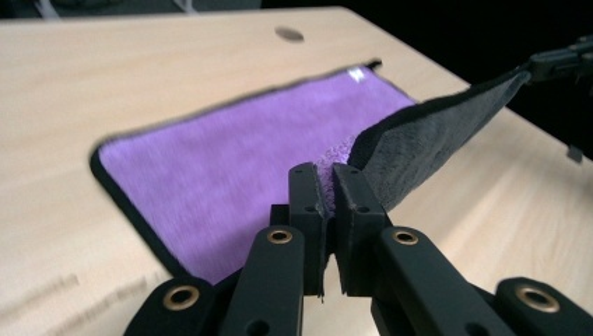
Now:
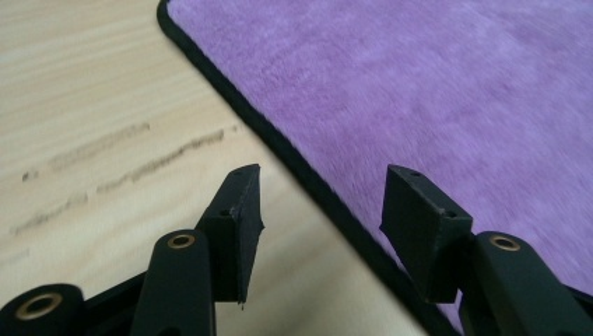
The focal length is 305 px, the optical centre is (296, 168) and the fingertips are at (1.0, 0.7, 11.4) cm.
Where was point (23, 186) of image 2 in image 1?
out of view
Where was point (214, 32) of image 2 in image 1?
[140, 179]
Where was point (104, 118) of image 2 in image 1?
[31, 271]
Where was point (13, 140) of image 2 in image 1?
out of view
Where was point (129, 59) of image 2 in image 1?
[60, 208]
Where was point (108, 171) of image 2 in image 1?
[31, 329]
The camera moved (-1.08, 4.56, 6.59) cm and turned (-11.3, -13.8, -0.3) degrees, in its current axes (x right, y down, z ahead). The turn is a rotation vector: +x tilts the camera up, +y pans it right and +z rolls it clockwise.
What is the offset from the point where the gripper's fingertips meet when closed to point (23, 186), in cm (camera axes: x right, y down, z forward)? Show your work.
In image 1: out of view, so can't triangulate
Depth ~ 13.2 cm
Right of the camera ~ -12.0 cm
Down from the camera ~ 0.8 cm
From the fingertips = (right, down, depth) - fingertips = (-12.0, 0.8, 13.2) - (1.0, 0.7, 11.4) = (-13.0, 0.1, 1.8) cm
Between the fingers? no
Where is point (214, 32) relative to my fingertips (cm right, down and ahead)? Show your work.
In image 1: (140, 179)
Lens distortion: small
With the camera's turn undone = (140, 179) rotated by (11.3, 13.8, 0.3) degrees = (223, 119)
Disparity in y = 119 - 32 = 87 px
Pixels from centre = 119 - 168 = -49 px
Depth = (focal length * move down - pixels from centre * move ahead) / disparity = (305 * 4.56 - (-49) * 6.59) / 87 = (1390.8 - (-322.91)) / 87 = 1713.71 / 87 = 19.7 cm
Right of the camera = (x - centre x) * depth / focal length = (214 - 296) * 19.7 / 305 = -5.3 cm
Down from the camera = (y - centre y) * depth / focal length = (32 - 168) * 19.7 / 305 = -8.8 cm
From the fingertips = (right, down, depth) - fingertips = (-5.3, -8.8, 19.7) - (1.0, 0.7, 11.4) = (-6.3, -9.5, 8.3) cm
Between the fingers? no
